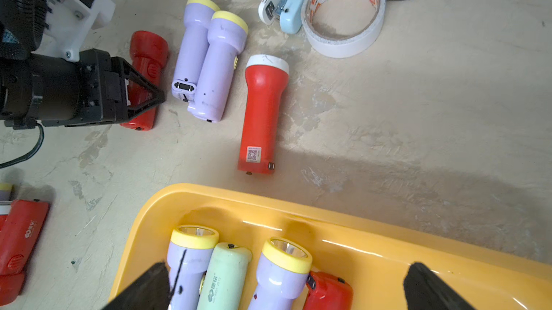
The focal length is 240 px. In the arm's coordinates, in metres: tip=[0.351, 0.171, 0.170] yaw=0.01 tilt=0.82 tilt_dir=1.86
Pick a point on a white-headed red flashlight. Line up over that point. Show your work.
White-headed red flashlight: pixel (264, 106)
Where the gripper would land: (334, 250)
Gap right in the image ≈ -0.063 m
Gap up in the image ≈ 0.133 m
Image right, in the arm's axes = (cos(yaw), sin(yaw)) = (cos(0.01), sin(0.01)) = (1.000, 0.010)
Image up, in the arm's axes = (-sin(yaw), cos(yaw)) = (-0.010, 1.000)
Move = gap right × image right + gap up × image up = -0.063 × (1.000, 0.010) + 0.133 × (-0.010, 1.000) = (-0.064, 0.132) m
Goal = tip + move = (0.351, 0.171) + (-0.064, 0.132) = (0.287, 0.303) m
Distance to move = √((-0.064)² + 0.132²) = 0.147 m
Lined up before the move (within 0.02 m)? 0.147 ≥ 0.02, so no
